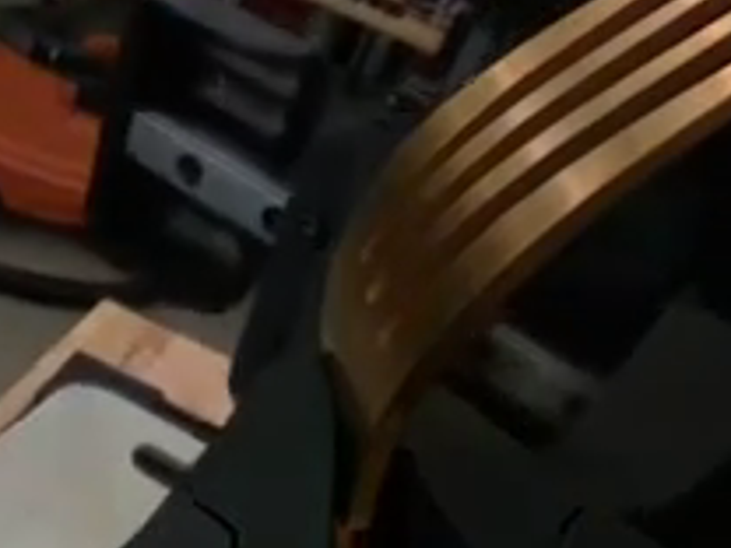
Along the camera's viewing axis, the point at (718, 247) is 18.7cm out.
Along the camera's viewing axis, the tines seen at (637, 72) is 9.0cm out.
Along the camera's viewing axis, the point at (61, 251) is 252.0cm out.
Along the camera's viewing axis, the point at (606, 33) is 9.4cm out.
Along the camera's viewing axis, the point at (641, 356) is 15.9cm out.
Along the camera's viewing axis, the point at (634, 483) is 15.0cm out.
